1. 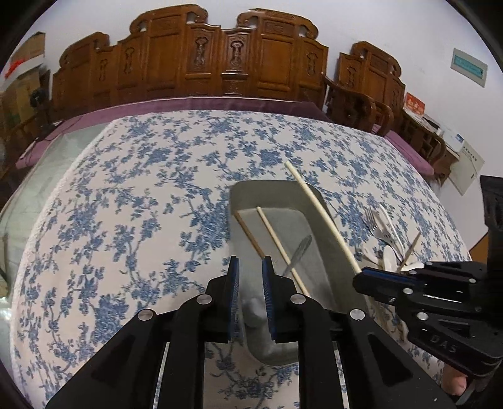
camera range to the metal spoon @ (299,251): 24.0 cm
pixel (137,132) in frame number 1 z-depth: 41.6 cm
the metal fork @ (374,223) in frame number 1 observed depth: 29.8 cm
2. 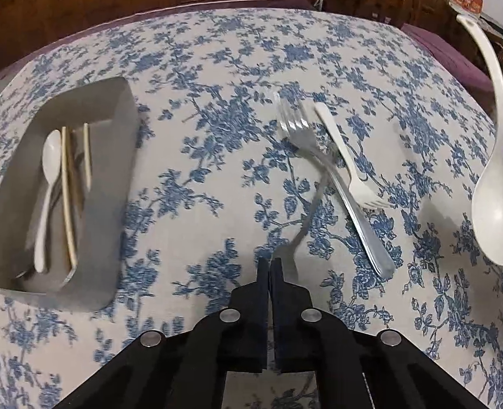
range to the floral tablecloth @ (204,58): 31.9 cm
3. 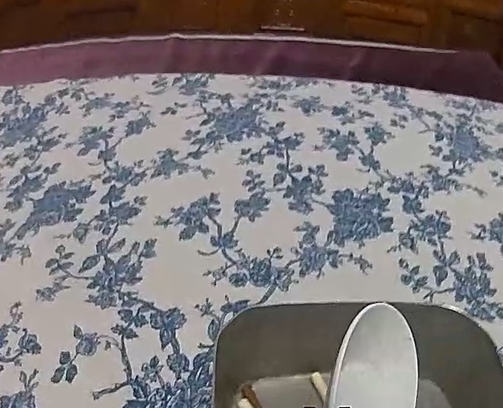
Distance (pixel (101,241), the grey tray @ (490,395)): 26.0 cm
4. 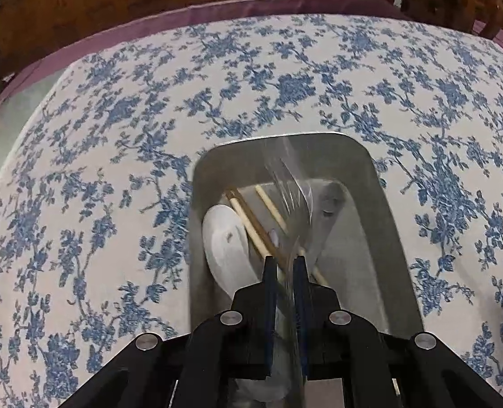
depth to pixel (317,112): 27.9 cm
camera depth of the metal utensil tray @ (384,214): 16.2 cm
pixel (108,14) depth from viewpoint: 88.7 cm
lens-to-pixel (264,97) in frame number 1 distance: 105.0 cm
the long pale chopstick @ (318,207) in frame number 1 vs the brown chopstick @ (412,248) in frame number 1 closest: the long pale chopstick
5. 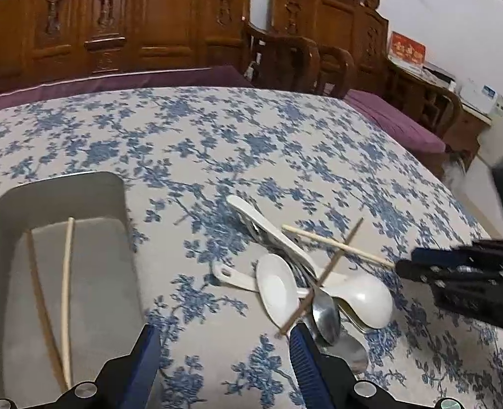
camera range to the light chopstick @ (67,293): 20.1 cm
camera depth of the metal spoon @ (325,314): 22.7 cm
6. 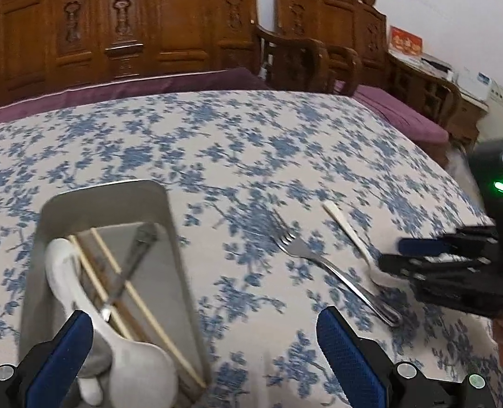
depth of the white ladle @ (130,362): 16.1 cm
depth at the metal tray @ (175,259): 25.5 cm
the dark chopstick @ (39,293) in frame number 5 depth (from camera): 19.5 cm
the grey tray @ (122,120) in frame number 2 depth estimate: 18.9 cm
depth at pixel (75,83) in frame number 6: 98.3 cm
